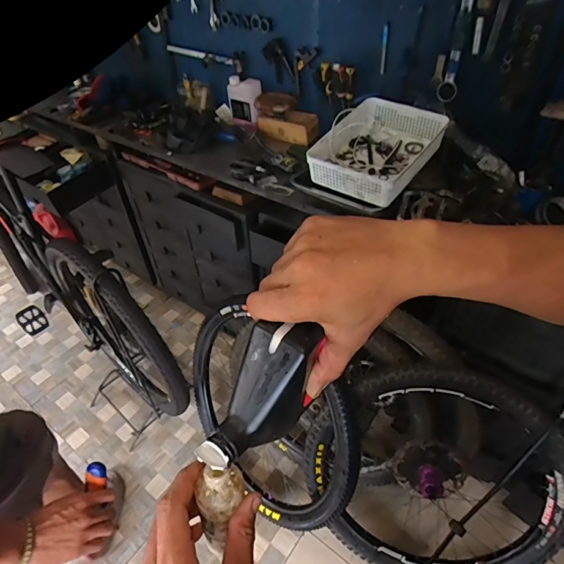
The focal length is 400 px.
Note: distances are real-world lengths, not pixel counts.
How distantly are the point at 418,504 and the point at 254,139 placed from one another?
1.34 metres

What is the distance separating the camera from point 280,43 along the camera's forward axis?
4.481 feet

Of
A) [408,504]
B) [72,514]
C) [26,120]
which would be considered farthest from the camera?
[26,120]

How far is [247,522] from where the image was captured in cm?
30.9

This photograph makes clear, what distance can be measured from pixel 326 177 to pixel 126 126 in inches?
36.39

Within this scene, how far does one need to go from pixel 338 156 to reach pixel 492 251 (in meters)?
0.89

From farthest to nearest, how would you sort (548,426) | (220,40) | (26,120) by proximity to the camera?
(26,120), (220,40), (548,426)

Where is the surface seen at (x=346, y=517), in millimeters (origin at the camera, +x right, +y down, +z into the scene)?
(194, 707, 1201)

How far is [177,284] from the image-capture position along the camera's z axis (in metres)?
2.03

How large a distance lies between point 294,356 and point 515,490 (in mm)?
1379

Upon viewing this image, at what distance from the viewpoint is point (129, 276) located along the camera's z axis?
2286mm

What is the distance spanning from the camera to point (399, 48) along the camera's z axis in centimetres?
118.2

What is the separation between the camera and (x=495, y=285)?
0.996 ft

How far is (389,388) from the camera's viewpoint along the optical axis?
3.376 feet

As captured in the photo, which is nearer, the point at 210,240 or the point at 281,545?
the point at 281,545

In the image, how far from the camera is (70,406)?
1658 mm

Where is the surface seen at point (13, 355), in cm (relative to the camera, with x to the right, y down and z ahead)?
(-126.5, 34.8, 188.6)

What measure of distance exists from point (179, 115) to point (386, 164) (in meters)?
0.86

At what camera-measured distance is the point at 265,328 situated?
1.012ft

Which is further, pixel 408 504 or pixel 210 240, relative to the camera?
pixel 210 240

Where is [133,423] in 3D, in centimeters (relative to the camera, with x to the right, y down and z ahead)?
(-58.2, 55.6, 157.0)

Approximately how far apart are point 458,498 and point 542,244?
1.02 metres

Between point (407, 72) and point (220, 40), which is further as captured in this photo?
point (220, 40)
